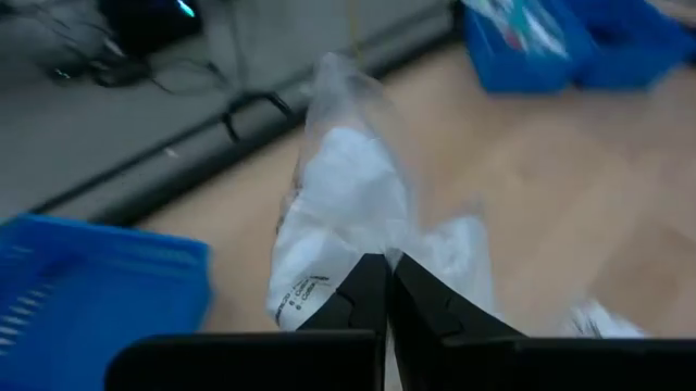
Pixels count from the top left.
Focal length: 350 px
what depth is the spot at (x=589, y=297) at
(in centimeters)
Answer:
Roughly 27.0 cm.
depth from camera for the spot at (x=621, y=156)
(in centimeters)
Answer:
About 36.4 cm.
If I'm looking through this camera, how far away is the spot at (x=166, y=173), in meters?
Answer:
Approximately 0.336 m.
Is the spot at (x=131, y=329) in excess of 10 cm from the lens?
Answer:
Yes
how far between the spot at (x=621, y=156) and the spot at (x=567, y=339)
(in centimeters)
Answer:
My estimate is 42.3 cm.
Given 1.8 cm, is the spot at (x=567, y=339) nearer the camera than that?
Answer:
No
